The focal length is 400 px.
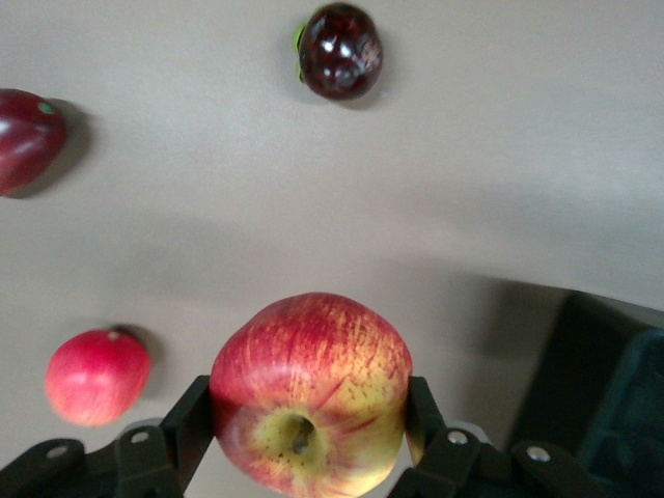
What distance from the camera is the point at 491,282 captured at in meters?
0.33

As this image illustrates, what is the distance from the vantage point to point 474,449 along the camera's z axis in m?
0.11

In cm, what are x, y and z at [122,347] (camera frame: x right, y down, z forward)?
(-18.1, 8.0, 34.0)

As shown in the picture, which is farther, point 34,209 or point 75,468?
point 34,209

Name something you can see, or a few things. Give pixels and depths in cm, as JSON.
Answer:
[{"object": "plain red round fruit", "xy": [97, 376], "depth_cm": 32.2}, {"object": "apple", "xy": [311, 392], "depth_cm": 12.1}]

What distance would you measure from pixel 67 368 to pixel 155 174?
173 mm

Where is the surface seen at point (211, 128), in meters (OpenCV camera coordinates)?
(-0.101, -0.102, 0.327)

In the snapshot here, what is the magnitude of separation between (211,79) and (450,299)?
0.27 meters

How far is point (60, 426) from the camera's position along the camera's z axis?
1.359 feet

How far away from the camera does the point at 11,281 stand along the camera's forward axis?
0.38 metres

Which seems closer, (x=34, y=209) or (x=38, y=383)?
(x=34, y=209)

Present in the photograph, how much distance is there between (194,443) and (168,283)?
0.25 m

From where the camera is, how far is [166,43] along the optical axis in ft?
1.03

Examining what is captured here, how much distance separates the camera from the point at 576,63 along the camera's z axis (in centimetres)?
29.0

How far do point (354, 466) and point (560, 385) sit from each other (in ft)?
0.79

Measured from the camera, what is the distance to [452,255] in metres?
0.33

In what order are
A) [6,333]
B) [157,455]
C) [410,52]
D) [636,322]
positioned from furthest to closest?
[6,333], [410,52], [636,322], [157,455]

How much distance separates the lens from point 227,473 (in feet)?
1.33
